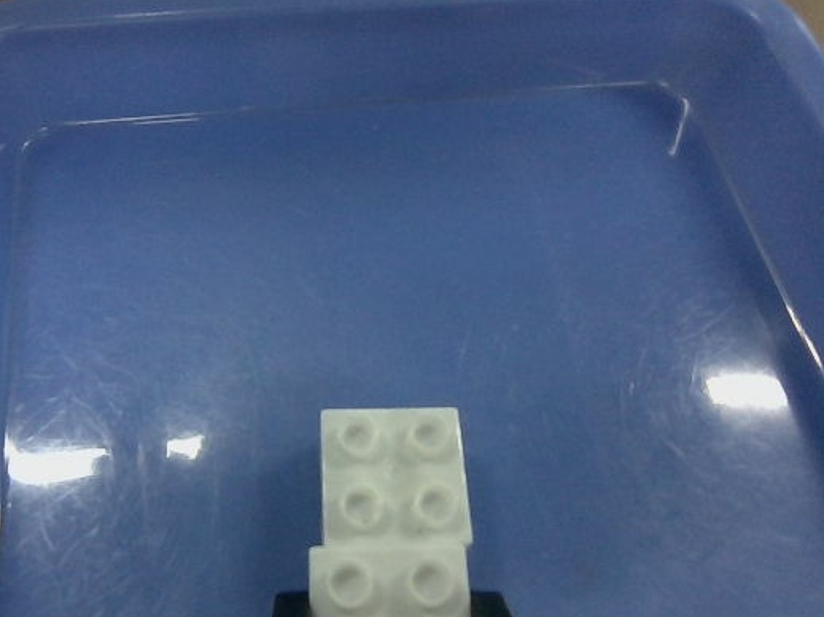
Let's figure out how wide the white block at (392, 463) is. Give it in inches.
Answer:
1.2
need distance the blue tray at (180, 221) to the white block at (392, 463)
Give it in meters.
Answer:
0.103
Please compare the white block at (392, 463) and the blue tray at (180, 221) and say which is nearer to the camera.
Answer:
white block
